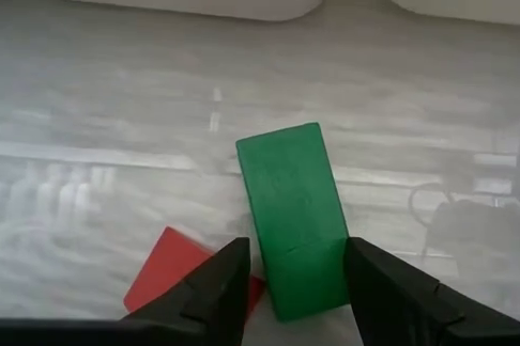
1. How much distance separates the camera from the red block seen at 178,256?
11.9 centimetres.
2. real length of the green block seen at 301,227?
5.7 centimetres.
3. What's the minimum gripper opening that fits around the green block seen at 301,227?
2.7 centimetres.
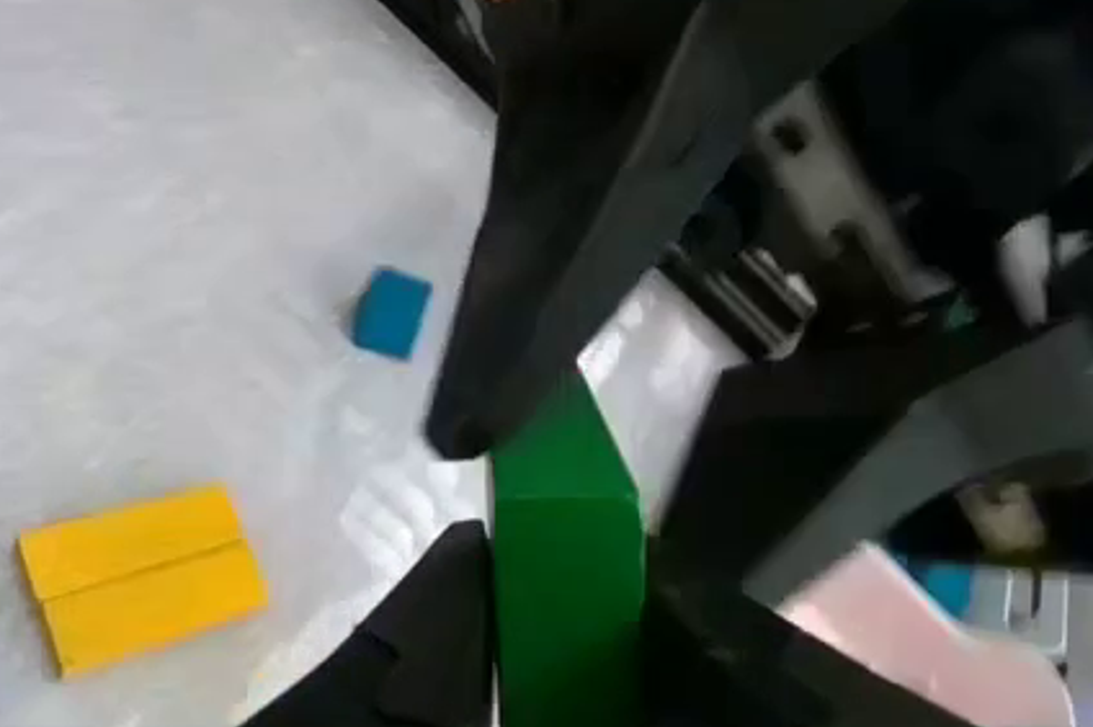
4. How much distance separates the camera from the green block seen at 570,540?
7.9 centimetres.
5. real length of the yellow bar seen at 119,542?
7.3 centimetres.
6. What's the minimum gripper opening that fits around the yellow bar seen at 119,542?
2.3 centimetres.
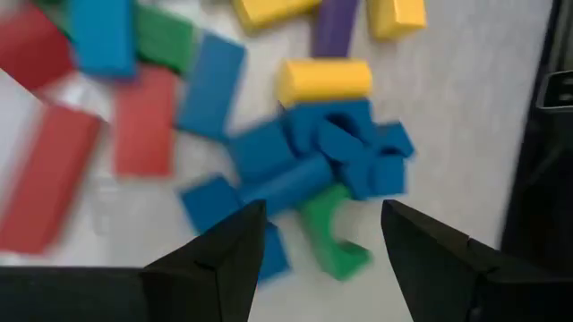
7. How much distance separates the camera from the red bar seen at 48,180?
14.3 centimetres.
8. real length of the blue block seen at 213,77?
6.0 centimetres.
9. What's the minimum gripper opening that fits around the blue block seen at 213,77?
2.8 centimetres.
